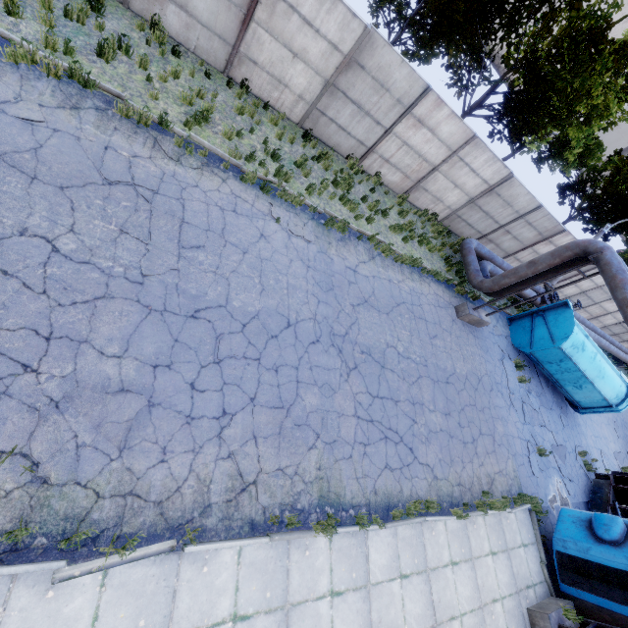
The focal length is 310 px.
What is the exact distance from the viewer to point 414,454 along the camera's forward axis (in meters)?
8.88

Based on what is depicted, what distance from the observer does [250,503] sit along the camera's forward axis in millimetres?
5840

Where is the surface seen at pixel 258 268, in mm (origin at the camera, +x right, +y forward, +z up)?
(-1428, 8086, 1175)

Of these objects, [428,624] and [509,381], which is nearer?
[428,624]

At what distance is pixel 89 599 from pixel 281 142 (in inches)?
467

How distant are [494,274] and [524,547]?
1093cm

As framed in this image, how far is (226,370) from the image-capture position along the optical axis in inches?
257

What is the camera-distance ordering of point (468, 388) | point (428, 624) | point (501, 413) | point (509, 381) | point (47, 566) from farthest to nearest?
point (509, 381)
point (501, 413)
point (468, 388)
point (428, 624)
point (47, 566)

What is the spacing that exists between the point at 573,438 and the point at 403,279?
13.2 m

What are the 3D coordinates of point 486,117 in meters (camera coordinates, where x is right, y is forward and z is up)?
(8.15, 14.86, 9.31)

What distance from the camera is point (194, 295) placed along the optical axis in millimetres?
6754

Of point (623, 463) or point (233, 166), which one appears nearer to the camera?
point (233, 166)

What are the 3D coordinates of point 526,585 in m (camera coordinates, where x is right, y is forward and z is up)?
(6.50, 9.60, -8.30)

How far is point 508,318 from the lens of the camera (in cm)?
1669

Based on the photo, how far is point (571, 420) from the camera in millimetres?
16953

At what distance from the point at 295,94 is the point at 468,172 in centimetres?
800

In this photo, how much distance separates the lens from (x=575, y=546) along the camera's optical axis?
9930 mm

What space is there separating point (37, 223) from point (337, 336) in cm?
680

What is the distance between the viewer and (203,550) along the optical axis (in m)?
5.14

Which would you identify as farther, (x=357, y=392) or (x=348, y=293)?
(x=348, y=293)

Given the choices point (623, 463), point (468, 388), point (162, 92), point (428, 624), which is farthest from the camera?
point (623, 463)

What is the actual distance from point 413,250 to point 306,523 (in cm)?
1098

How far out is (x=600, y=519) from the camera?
10.1 meters
